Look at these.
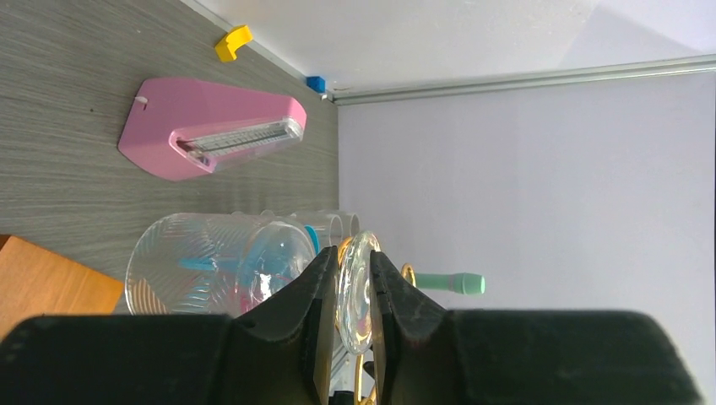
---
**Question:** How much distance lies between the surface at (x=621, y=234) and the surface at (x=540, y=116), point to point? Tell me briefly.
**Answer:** Around 35cm, point to point.

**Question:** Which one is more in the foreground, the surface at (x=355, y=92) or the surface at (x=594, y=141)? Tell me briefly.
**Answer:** Going with the surface at (x=594, y=141).

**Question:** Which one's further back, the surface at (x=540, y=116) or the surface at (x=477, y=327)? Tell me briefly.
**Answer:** Probably the surface at (x=540, y=116).

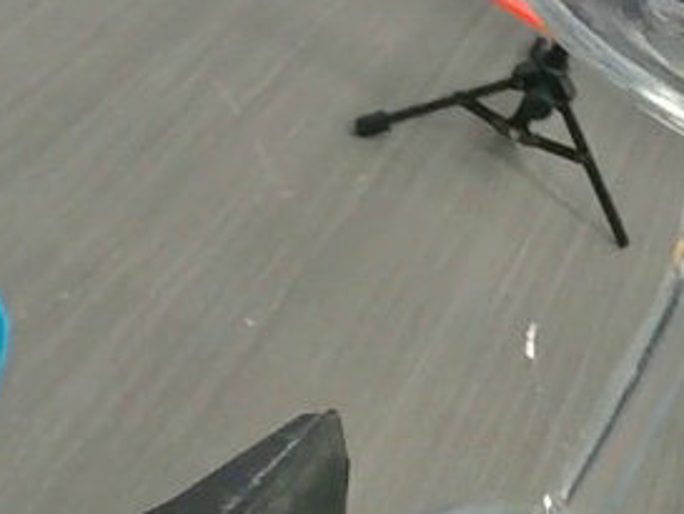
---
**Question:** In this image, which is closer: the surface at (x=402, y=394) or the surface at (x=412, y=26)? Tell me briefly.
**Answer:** The surface at (x=402, y=394) is closer.

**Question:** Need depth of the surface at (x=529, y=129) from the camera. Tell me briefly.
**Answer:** Maybe 74cm.

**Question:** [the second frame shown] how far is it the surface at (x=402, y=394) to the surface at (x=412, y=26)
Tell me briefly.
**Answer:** approx 31cm

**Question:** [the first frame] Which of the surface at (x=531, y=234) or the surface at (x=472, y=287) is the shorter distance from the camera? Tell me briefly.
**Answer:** The surface at (x=472, y=287) is nearer the lens.

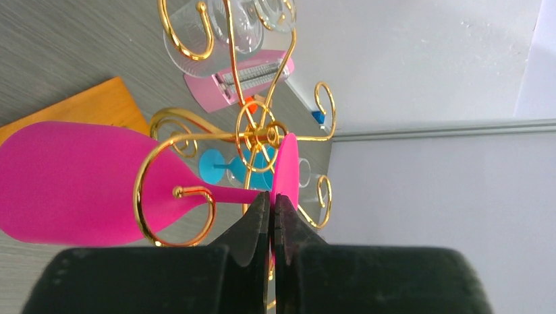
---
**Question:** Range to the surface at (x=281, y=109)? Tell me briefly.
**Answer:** It's 86cm away.

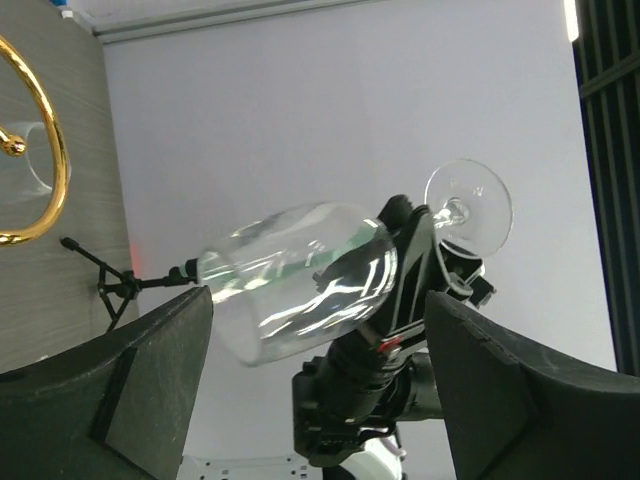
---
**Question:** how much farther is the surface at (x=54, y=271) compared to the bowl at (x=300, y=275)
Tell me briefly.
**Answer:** 43cm more distance.

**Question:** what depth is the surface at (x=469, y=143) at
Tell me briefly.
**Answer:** The camera is 85cm from the surface at (x=469, y=143).

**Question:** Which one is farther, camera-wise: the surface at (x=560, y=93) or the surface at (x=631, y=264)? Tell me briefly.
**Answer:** The surface at (x=631, y=264), I'd say.

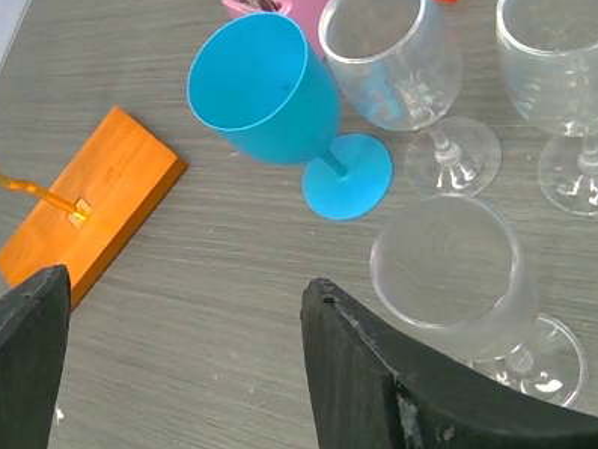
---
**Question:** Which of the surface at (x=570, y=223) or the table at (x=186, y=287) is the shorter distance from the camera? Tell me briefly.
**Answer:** The surface at (x=570, y=223) is closer to the camera.

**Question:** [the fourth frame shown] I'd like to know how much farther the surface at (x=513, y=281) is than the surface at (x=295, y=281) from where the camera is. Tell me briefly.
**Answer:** Just about 67cm.

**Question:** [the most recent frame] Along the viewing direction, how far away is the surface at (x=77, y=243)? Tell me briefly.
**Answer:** 61cm, roughly.

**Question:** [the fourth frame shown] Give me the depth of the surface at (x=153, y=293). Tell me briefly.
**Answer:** It's roughly 89cm from the lens.

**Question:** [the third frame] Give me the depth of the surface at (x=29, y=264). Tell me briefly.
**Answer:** Close to 36cm.

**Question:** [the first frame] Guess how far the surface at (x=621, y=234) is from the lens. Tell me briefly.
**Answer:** That's 90cm.

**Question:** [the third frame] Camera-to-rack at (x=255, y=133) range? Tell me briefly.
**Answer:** The rack at (x=255, y=133) sits about 22cm away.

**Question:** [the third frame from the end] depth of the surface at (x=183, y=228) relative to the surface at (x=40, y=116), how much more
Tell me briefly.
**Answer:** Just about 20cm.

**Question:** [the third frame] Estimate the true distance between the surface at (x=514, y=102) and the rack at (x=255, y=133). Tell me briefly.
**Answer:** It's about 89cm.

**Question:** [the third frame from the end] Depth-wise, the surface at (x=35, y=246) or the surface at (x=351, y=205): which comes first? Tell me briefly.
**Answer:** The surface at (x=35, y=246) is closer to the camera.

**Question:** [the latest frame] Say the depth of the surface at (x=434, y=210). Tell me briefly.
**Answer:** The depth is 26cm.

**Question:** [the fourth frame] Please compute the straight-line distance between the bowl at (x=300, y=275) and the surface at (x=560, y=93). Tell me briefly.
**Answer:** roughly 86cm

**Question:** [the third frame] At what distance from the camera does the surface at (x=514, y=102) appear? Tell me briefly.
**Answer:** That's 80cm.

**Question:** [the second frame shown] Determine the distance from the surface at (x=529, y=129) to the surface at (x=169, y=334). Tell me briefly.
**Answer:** 29cm or so.

